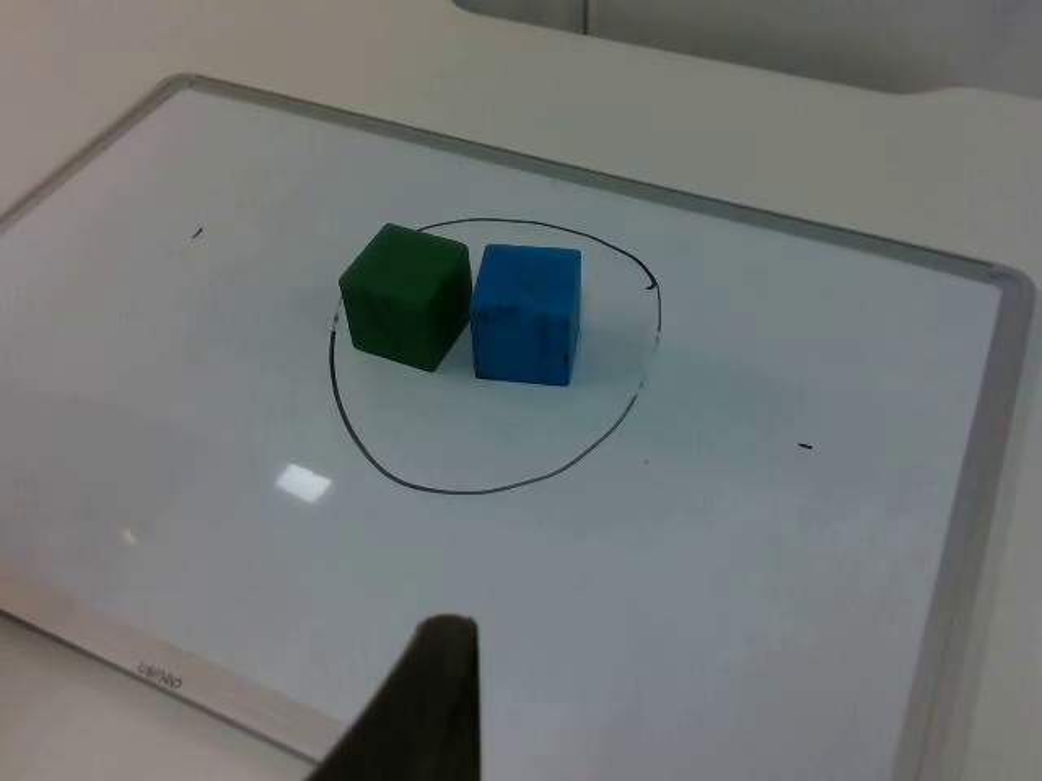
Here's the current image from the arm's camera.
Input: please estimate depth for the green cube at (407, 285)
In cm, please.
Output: 48.9cm.
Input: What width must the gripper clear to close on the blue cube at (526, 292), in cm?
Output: 5.1cm.
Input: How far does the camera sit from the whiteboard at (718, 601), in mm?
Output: 423mm.
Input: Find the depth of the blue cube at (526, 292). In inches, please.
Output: 18.8in.
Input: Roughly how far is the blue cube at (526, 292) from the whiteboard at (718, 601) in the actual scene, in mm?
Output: 170mm.
